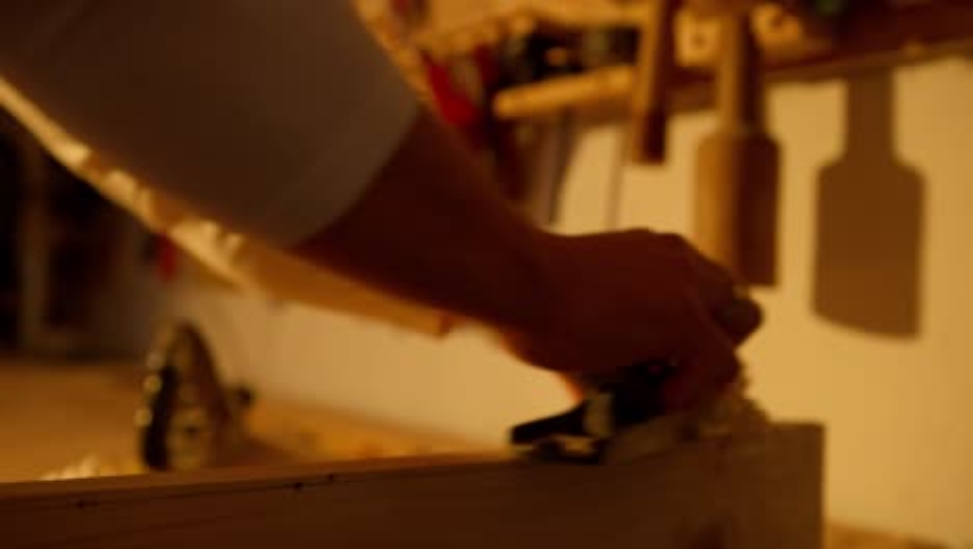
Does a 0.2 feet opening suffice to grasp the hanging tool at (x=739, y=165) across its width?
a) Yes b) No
b
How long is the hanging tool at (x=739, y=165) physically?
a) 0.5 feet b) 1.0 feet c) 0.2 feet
b
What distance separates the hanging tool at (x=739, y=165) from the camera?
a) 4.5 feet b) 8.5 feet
a
